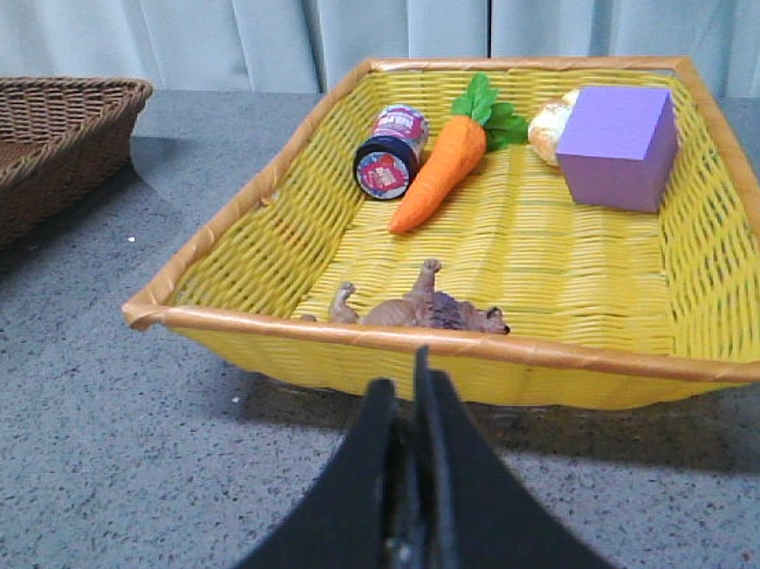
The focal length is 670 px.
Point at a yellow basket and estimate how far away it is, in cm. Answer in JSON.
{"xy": [635, 310], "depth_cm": 38.6}
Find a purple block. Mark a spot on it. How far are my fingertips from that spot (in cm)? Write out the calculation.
Where the fingertips would meet: pixel (414, 428), depth ≈ 11.7 cm
Purple block: pixel (616, 148), depth ≈ 43.8 cm
Ahead = object depth - fingertip depth = 43.8 - 11.7 = 32.1 cm
Right of the fingertips ≈ 13.9 cm
Down from the fingertips ≈ -9.3 cm
Total distance = √(ahead² + right² + down²) = √(32.1² + 13.9² + (-9.3)²) = 36.2 cm
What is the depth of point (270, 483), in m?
0.308
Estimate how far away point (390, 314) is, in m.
0.326
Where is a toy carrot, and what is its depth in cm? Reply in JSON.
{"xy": [482, 125], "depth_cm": 55.2}
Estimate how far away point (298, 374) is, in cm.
32.9
